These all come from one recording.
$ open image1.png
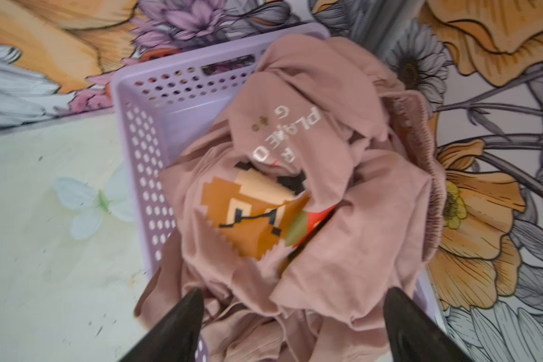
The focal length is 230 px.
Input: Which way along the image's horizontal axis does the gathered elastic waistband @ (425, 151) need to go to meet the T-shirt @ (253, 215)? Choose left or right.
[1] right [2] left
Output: 2
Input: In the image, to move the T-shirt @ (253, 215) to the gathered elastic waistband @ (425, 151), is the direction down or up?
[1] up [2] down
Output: 1
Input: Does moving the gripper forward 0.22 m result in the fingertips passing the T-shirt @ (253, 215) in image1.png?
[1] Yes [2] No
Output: 1
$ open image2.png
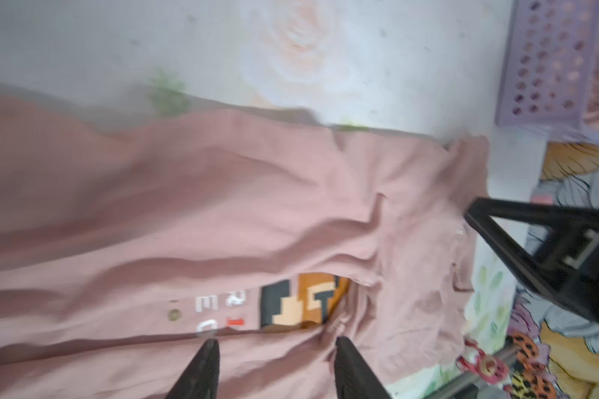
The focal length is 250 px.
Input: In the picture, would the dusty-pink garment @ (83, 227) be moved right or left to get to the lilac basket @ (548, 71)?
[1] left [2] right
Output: 2
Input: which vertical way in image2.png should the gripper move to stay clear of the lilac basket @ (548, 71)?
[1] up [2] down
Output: 2
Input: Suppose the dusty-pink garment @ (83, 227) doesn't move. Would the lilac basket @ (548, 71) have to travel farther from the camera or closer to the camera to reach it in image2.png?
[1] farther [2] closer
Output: 2
